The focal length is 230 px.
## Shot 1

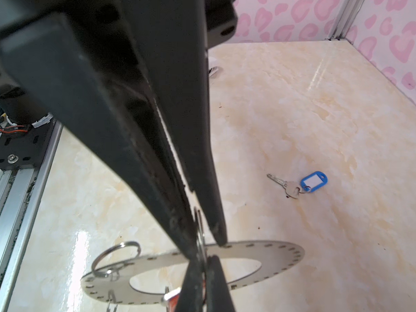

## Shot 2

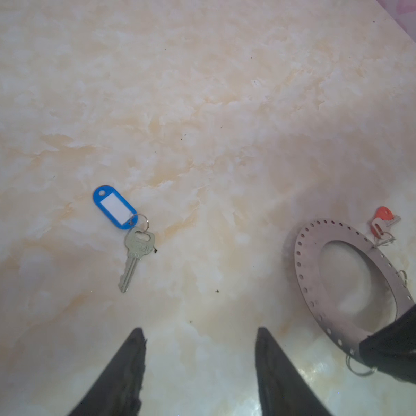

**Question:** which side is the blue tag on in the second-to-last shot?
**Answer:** Right

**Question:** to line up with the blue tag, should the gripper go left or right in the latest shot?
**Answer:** Left

